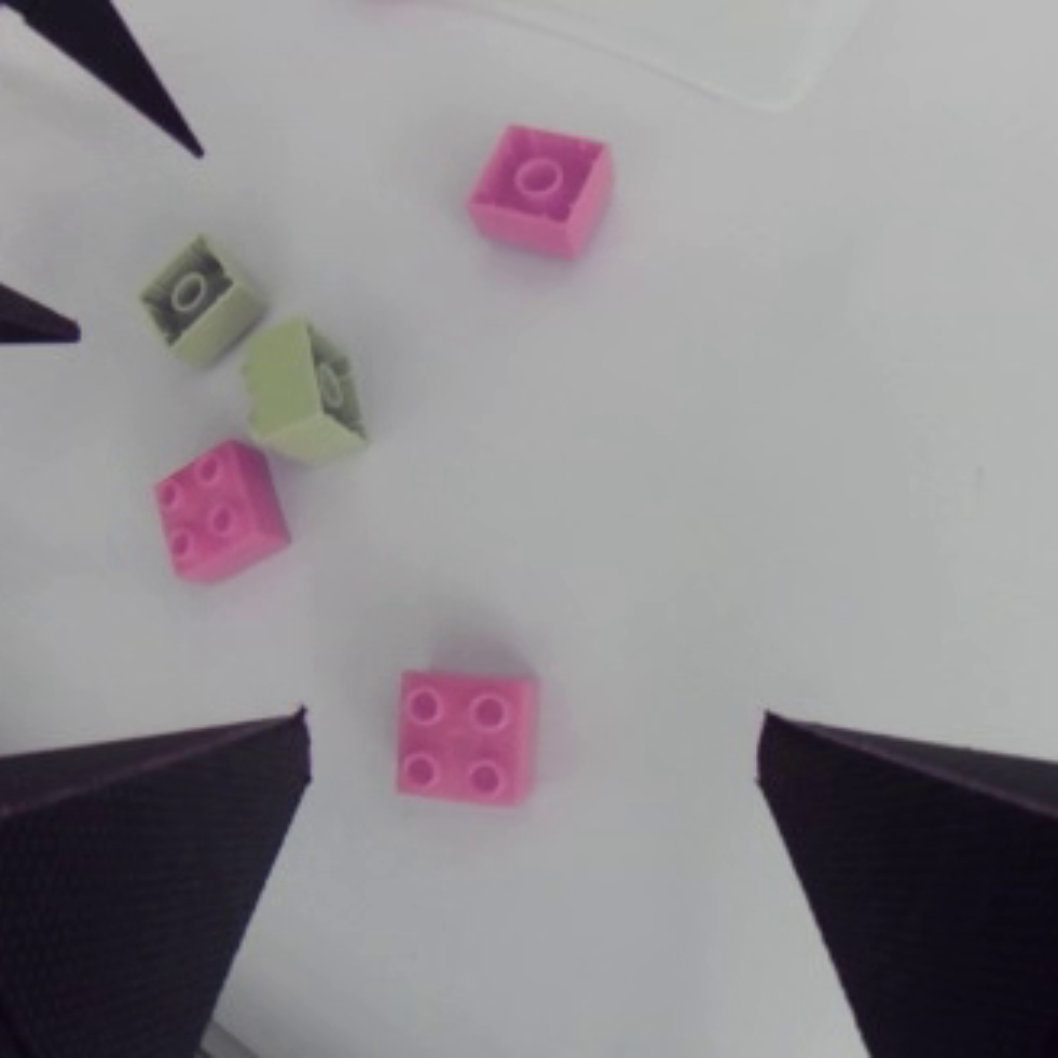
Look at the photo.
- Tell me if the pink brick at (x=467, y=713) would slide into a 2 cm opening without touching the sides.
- no
